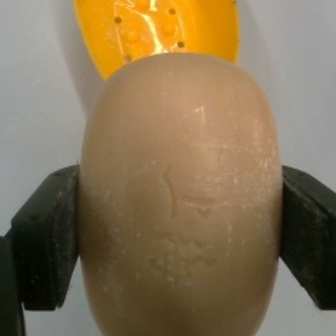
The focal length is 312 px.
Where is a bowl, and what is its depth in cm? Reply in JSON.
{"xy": [159, 29], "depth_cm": 15.7}
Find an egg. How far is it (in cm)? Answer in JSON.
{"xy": [180, 200], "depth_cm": 7.0}
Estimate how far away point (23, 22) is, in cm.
19.9
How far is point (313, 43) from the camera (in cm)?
20.2
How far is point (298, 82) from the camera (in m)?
0.199
